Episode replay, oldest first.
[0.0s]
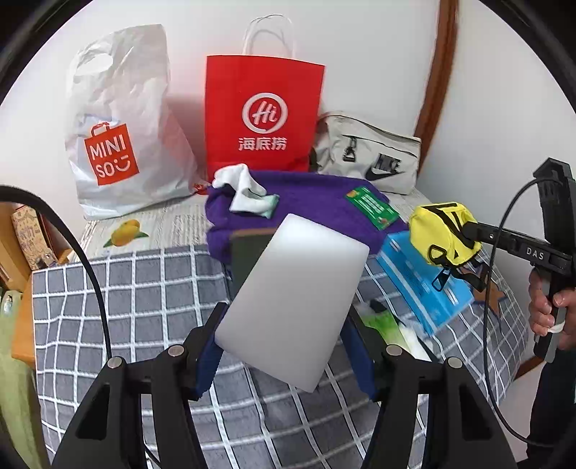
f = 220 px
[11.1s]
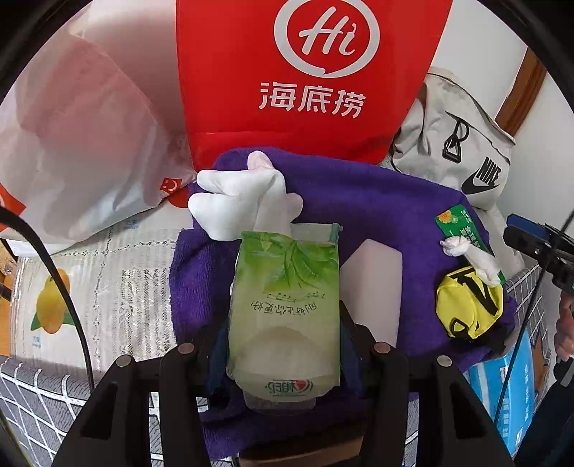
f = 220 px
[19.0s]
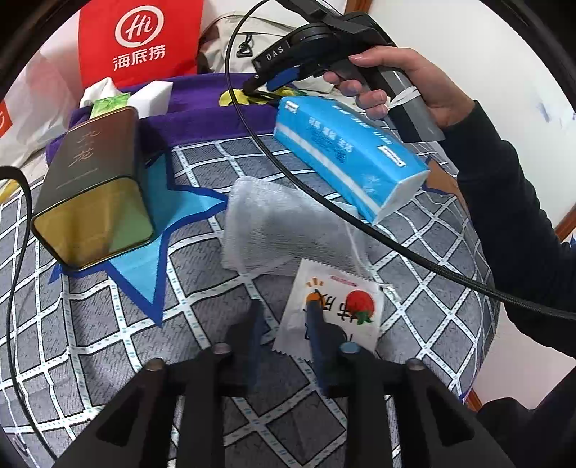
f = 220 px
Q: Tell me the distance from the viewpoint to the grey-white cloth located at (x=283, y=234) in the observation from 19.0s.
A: The grey-white cloth located at (x=283, y=234) in the observation from 19.0s sits about 0.159 metres away.
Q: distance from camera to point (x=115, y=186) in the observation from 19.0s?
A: Maybe 0.088 metres.
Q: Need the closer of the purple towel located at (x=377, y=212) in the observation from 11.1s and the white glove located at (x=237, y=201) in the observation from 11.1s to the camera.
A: Going with the white glove.
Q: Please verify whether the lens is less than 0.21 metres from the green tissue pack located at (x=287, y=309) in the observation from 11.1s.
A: yes
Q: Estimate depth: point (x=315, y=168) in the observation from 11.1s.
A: Roughly 0.198 metres.
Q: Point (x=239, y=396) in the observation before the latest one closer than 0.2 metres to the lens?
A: yes
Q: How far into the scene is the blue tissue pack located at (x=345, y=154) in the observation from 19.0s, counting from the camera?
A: Around 0.172 metres.
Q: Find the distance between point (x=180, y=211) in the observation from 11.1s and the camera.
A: Around 0.187 metres.
